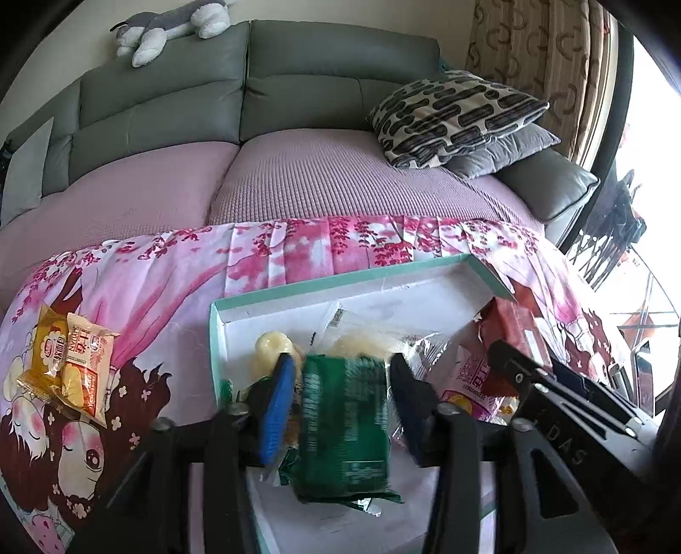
Input: Depth estimate for the surface at x=318, y=124, please.
Output: 73.7 cm
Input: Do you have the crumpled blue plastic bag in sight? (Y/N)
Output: N
Input: Find a sofa and give the pixel.
Output: x=298, y=179
